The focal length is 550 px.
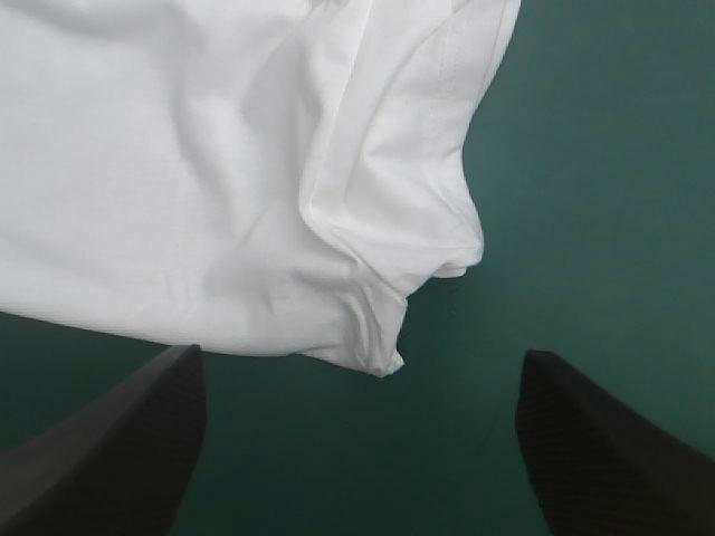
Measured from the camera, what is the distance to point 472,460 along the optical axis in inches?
10.70

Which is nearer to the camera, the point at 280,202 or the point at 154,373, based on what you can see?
the point at 154,373

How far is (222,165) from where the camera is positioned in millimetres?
272

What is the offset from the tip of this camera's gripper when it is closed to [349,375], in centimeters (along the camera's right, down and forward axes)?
(-0.5, 3.4, 15.2)

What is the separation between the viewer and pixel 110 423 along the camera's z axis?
8.6 centimetres

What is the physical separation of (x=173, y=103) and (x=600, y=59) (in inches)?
8.02

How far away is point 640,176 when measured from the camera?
25.9 cm

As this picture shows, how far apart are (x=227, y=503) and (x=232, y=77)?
21.3cm

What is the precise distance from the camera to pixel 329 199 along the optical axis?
10.57 inches

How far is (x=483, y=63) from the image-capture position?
25.7cm

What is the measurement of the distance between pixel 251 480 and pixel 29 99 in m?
0.220

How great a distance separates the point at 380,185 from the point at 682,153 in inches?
5.50

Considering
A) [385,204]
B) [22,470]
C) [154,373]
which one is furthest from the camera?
[385,204]

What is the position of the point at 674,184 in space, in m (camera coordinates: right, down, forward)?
(0.147, -0.027, 0.258)

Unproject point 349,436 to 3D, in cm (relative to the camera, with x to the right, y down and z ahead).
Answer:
(-0.4, 9.7, 27.6)

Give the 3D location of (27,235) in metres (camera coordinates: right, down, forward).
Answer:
(-0.163, -0.003, 0.276)

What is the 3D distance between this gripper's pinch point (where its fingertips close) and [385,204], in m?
0.146

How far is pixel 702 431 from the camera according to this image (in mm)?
262

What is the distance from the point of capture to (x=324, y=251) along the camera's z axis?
0.885 ft

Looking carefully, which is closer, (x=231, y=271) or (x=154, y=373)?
(x=154, y=373)

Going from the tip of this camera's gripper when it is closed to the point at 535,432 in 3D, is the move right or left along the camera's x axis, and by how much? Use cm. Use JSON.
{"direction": "right", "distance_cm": 3.5}

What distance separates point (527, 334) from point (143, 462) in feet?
0.692

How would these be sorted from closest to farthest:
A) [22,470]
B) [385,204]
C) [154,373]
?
[22,470]
[154,373]
[385,204]

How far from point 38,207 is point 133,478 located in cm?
23.1

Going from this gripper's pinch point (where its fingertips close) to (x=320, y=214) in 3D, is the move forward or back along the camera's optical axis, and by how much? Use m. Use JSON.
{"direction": "forward", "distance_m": 0.147}

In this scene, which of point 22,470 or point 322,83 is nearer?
point 22,470

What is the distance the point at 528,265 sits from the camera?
0.870 ft
